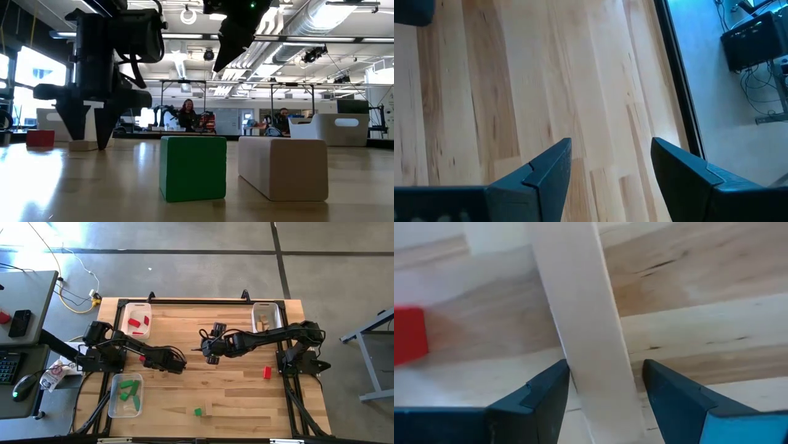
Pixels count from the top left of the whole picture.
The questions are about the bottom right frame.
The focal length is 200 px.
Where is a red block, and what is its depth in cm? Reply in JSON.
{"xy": [407, 336], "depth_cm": 10.6}
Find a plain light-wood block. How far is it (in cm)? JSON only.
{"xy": [591, 327], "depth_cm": 9.2}
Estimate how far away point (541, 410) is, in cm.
6.0
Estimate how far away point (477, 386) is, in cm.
12.1
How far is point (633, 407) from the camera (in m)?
0.101
